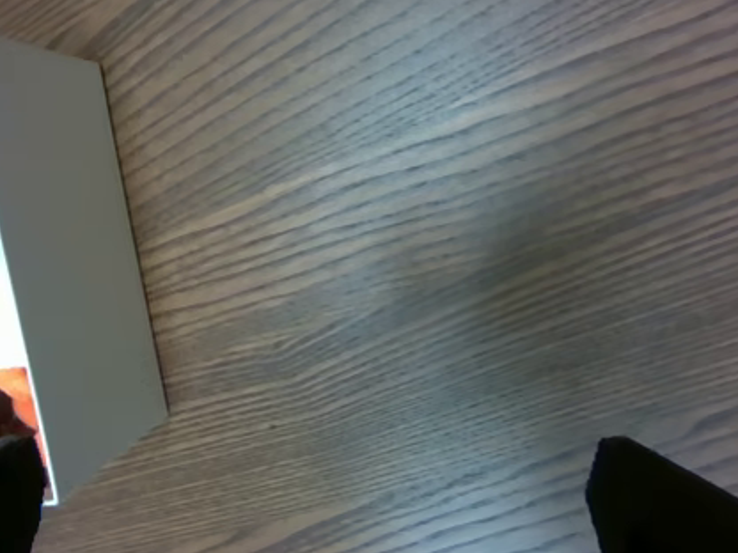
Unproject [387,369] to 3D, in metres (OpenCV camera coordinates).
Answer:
(0.008, 0.045, 0.283)

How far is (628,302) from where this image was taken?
0.852 ft

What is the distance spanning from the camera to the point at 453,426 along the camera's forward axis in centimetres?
28.2

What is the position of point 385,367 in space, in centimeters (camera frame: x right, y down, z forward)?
(0.7, 4.4, 28.3)

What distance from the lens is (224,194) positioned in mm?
281

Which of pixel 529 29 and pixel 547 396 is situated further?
pixel 547 396

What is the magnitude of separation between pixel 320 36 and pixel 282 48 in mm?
19

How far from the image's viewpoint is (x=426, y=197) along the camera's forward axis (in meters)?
0.27

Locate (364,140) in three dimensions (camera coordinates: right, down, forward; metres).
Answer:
(-0.003, -0.063, 0.265)

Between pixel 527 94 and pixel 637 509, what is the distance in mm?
201

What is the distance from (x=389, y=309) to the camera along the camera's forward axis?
277mm

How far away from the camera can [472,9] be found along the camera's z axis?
248 mm

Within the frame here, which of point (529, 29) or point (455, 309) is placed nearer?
point (529, 29)

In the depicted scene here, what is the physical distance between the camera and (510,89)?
0.825ft

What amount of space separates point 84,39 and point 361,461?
258mm

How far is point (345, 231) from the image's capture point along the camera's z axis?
274 millimetres

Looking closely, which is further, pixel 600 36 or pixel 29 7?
pixel 29 7

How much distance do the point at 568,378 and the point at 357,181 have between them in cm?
13.0

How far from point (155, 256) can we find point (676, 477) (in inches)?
10.39

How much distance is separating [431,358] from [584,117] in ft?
0.41

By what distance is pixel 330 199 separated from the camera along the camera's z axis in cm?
27.2
